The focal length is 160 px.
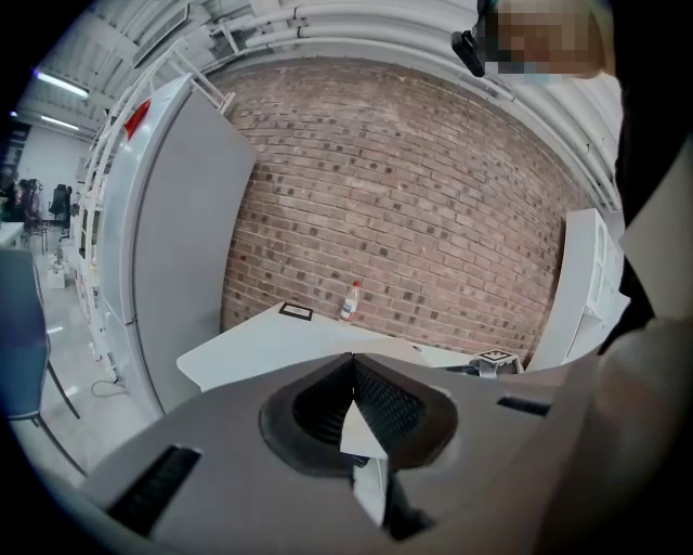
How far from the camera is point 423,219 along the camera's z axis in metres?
0.761

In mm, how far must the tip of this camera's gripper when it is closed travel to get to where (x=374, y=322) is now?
757

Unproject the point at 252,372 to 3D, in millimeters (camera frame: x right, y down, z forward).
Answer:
(-250, 254, 354)

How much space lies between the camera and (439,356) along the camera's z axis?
719 millimetres

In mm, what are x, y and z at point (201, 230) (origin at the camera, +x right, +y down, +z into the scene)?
(-632, -193, 552)

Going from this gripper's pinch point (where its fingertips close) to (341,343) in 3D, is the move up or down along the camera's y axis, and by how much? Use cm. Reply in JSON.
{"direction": "down", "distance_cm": 22.3}

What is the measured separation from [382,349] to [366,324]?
0.186 metres

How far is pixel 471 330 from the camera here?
80.3 centimetres

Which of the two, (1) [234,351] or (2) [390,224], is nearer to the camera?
(1) [234,351]

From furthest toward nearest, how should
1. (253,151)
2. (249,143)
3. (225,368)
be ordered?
(253,151)
(249,143)
(225,368)

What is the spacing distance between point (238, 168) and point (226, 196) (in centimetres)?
15.3

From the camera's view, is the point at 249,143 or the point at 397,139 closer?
the point at 249,143

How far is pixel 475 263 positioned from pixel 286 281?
1.036 metres

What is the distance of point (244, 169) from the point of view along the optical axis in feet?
2.167

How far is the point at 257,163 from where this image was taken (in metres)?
0.775

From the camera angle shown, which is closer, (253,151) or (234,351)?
(234,351)

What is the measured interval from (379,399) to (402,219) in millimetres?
814

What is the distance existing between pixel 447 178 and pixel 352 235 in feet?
2.016

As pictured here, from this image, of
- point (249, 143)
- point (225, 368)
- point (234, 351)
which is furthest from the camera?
point (249, 143)

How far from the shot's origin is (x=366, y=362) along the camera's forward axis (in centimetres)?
9.3

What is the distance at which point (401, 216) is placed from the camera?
768 millimetres

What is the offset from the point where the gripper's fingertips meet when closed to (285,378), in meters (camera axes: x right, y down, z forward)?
(-0.039, -0.002, -0.040)

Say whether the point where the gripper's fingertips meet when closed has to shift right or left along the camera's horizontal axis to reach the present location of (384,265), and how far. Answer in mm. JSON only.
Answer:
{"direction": "right", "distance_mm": 172}

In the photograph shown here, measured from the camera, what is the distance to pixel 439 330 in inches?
32.05

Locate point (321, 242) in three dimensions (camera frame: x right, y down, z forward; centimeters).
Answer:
(-13.9, -16.6, 80.4)

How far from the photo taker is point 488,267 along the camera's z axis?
0.762 m

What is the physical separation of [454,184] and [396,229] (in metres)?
0.426
